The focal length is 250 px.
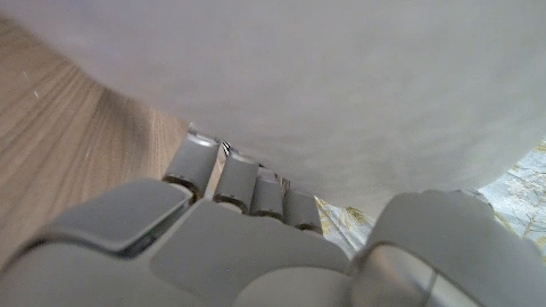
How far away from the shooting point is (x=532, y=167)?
454 millimetres

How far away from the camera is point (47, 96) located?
0.721ft

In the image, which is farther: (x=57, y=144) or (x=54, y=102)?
(x=54, y=102)

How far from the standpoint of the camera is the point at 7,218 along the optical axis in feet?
0.429

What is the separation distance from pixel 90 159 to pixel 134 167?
6.1 cm

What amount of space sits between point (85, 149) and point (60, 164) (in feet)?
0.125

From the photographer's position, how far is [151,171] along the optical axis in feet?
1.007

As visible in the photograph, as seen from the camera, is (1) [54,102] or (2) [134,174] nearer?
(1) [54,102]

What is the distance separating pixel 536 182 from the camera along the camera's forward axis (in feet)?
1.425

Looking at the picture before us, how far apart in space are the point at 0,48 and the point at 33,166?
10.8cm

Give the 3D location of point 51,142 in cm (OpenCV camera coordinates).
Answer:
(-15.6, -0.7, 19.1)

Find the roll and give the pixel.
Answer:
[319,50]

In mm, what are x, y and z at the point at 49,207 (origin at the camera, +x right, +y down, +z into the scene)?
(-129, 29, 155)

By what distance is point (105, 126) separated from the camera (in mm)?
274

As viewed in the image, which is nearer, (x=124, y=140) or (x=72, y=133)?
(x=72, y=133)

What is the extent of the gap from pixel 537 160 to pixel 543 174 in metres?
0.032

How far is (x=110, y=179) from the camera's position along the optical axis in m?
0.225

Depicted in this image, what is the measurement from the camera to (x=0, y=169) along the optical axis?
5.67 inches
